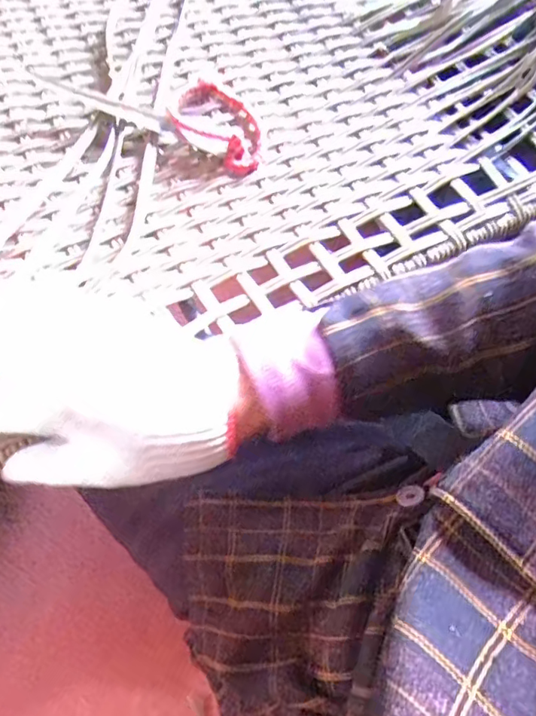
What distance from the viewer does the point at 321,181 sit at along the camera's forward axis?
380mm

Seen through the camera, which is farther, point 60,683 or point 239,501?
point 60,683

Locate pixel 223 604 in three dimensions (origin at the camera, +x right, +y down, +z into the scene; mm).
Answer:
(-31, 172, 371)

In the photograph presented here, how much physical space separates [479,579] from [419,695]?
0.058 meters

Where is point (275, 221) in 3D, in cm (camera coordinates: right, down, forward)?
(0.5, -9.3, 36.3)

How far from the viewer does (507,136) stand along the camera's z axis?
39.8cm

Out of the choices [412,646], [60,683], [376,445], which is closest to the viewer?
[412,646]

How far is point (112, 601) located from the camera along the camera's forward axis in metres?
0.726

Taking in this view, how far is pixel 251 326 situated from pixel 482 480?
154 mm

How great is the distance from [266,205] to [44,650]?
67.0 centimetres

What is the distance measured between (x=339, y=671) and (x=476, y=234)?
0.291 meters

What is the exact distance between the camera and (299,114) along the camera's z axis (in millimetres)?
414

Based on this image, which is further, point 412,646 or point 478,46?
point 478,46

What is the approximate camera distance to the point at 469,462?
24.7 cm

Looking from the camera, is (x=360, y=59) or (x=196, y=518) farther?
(x=360, y=59)

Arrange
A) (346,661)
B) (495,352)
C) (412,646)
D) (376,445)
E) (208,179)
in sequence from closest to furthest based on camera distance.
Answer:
(412,646)
(495,352)
(346,661)
(208,179)
(376,445)

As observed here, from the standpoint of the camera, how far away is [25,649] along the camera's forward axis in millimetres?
707

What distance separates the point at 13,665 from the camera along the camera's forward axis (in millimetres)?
699

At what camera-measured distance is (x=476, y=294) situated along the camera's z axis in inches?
10.85

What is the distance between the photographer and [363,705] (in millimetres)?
288

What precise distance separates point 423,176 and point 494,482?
0.234 metres

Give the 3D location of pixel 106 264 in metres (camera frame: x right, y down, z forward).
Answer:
(-0.105, -0.061, 0.346)

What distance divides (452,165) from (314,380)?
21.8 cm
